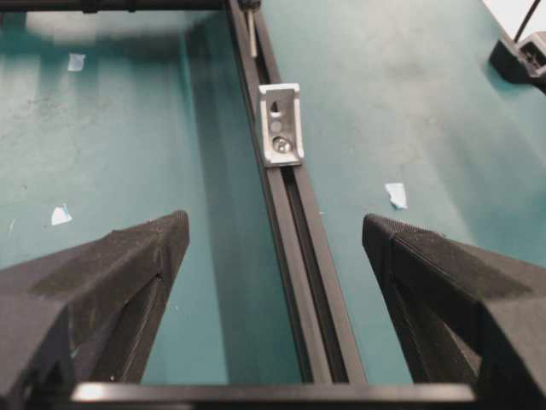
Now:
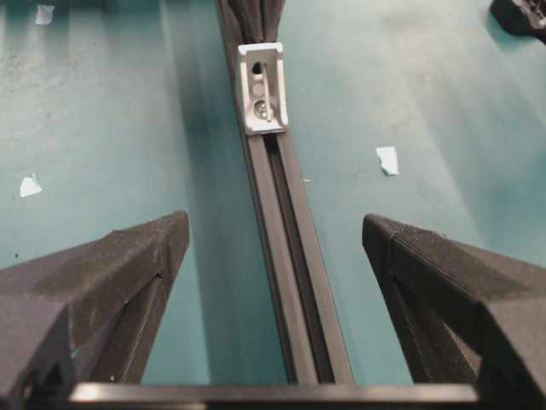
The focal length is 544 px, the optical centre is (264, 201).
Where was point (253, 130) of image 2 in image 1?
[272, 162]
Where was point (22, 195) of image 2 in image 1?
[53, 223]
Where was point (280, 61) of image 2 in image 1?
[297, 100]
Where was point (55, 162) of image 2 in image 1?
[84, 194]
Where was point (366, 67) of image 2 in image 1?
[374, 111]
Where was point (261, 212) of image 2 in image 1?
[279, 236]
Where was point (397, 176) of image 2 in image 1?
[405, 210]
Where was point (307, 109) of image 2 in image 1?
[320, 148]
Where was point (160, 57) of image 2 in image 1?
[183, 101]
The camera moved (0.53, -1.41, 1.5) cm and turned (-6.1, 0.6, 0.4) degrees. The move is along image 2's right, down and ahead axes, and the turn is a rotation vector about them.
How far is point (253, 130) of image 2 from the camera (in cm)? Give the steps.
Same point in image 1: (272, 162)
Lens distortion: small
Corrected for the turn = (272, 162) rotated by (6.1, -0.6, -0.4) degrees = (266, 103)
Parallax in y = 103 − 130 = -27 px
Pixels from centre = 103 − 201 = -98 px
Depth = (focal length × move down − pixels from centre × move ahead) ÷ parallax = (544 × (-1.41) − (-98) × 1.5) ÷ (-27) = (-767.04 − (-147)) ÷ (-27) = -620.04 ÷ (-27) = 23.0 cm
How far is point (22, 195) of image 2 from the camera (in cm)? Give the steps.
Same point in image 1: (53, 223)
Lens distortion: small
Corrected for the turn = (53, 223) rotated by (6.1, -0.6, -0.4) degrees = (46, 166)
Parallax in y = 166 − 195 = -29 px
Pixels from centre = 166 − 201 = -35 px
Depth = (focal length × move down − pixels from centre × move ahead) ÷ parallax = (544 × (-1.41) − (-35) × 1.5) ÷ (-29) = (-767.04 − (-52.5)) ÷ (-29) = -714.54 ÷ (-29) = 24.6 cm
